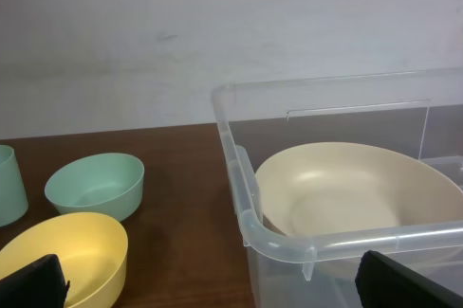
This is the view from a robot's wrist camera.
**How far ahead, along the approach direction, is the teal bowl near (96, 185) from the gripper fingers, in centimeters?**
Around 29.5 cm.

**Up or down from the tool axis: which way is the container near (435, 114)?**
Down.

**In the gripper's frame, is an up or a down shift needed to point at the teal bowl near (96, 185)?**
Down.

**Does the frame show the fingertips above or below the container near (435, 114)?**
Below.

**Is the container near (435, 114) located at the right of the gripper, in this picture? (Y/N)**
Y.

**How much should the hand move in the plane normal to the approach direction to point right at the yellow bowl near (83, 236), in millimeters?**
134 mm left, then 137 mm down.

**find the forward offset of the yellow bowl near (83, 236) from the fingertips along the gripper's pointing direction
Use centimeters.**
Around 17.9 cm.

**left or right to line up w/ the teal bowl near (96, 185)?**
Left.

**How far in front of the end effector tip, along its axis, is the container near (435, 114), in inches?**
Around 12.8 in.

